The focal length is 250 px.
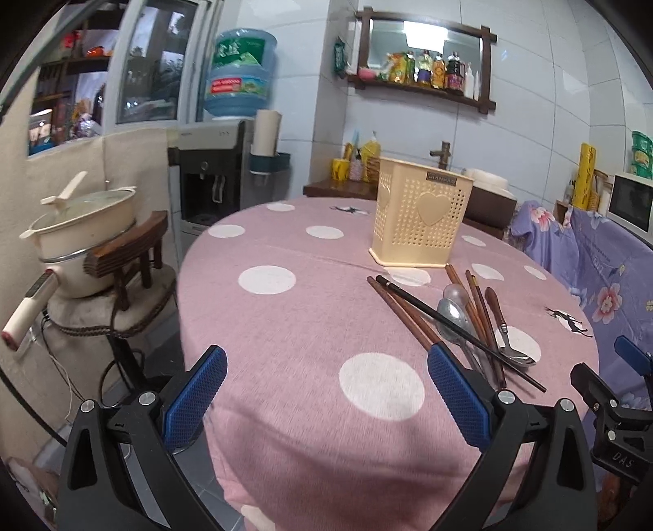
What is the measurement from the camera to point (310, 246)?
1.323 feet

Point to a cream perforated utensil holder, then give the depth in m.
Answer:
(420, 219), 0.338 m

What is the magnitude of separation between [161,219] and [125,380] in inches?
28.70

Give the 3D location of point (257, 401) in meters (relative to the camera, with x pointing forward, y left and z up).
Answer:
(0.155, 0.049, -0.090)

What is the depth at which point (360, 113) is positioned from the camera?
1124mm

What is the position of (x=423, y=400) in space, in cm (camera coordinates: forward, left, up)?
(16.6, -7.4, -9.8)

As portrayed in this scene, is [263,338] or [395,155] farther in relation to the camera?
[395,155]

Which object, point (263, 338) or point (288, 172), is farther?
point (288, 172)

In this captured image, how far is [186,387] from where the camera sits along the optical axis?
71mm

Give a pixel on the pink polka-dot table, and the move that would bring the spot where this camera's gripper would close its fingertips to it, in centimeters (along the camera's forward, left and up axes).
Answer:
(294,327), offset (10.1, 3.1, -1.5)

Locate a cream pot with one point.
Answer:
(88,221)

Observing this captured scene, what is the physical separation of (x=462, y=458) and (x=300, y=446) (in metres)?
0.111

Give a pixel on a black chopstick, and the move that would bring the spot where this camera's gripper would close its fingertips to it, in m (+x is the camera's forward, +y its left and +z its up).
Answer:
[456, 327], offset (0.093, -0.131, -0.019)

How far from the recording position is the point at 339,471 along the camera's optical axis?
119 mm

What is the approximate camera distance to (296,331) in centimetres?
22.5

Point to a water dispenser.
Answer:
[212, 180]

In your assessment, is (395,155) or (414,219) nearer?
(414,219)

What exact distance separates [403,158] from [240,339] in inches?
49.43

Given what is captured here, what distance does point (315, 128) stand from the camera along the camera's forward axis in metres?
0.893

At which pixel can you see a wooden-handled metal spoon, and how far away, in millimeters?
(516,353), 205 millimeters

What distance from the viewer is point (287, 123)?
0.899 metres

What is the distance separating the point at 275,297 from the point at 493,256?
48.1 centimetres

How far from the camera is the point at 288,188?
1031mm
